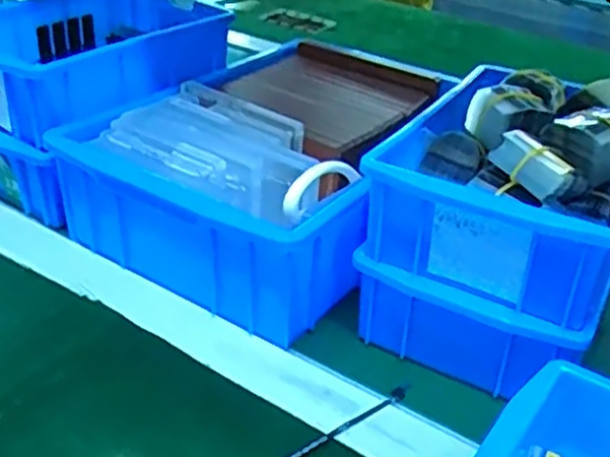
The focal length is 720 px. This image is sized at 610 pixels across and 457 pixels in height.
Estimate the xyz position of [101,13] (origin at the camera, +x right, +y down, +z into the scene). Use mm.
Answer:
(-178, -189, 638)

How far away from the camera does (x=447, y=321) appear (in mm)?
396

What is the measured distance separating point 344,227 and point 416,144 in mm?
64

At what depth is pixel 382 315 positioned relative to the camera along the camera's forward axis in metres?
0.416

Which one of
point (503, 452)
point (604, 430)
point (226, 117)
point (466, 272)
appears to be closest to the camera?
point (503, 452)

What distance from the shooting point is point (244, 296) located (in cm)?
42.3

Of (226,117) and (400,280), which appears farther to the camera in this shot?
(226,117)

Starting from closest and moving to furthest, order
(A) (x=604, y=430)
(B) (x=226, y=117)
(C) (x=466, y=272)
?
(A) (x=604, y=430), (C) (x=466, y=272), (B) (x=226, y=117)

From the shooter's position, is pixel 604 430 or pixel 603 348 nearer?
pixel 604 430

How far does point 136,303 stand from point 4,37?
0.262 metres

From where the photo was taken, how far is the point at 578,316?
352 mm

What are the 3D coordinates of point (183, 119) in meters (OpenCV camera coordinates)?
(-0.085, -0.076, 0.509)

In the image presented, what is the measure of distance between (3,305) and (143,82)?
0.197m

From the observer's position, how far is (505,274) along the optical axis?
0.359m

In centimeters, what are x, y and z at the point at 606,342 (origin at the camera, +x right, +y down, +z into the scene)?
(22.3, 8.4, 52.7)

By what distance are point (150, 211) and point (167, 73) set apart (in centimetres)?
16.4

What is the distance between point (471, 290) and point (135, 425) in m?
0.184

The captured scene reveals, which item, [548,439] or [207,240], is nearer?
[548,439]

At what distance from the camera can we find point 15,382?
391 millimetres

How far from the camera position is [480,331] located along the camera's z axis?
388mm

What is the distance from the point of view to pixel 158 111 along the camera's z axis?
0.515 meters

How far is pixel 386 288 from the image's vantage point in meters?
0.407

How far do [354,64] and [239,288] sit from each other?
32.8 cm
